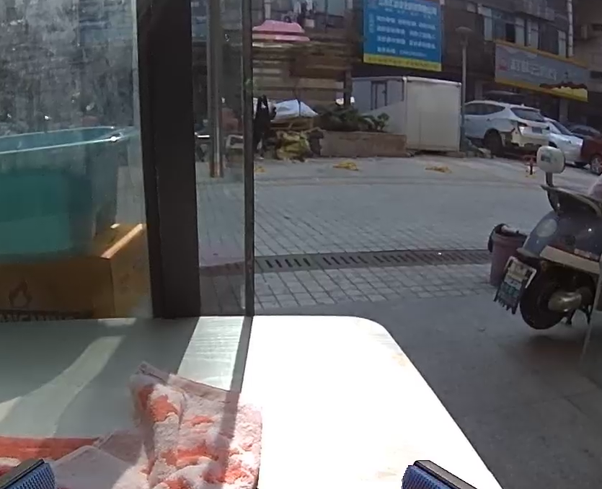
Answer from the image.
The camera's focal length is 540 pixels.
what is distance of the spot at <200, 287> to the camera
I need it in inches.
25.8
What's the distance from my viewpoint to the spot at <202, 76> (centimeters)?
59.3
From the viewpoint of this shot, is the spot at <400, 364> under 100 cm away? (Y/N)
Y
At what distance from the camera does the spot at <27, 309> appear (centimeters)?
73.4
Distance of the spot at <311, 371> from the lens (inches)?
20.7
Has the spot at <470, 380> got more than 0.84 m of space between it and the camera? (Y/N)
Y
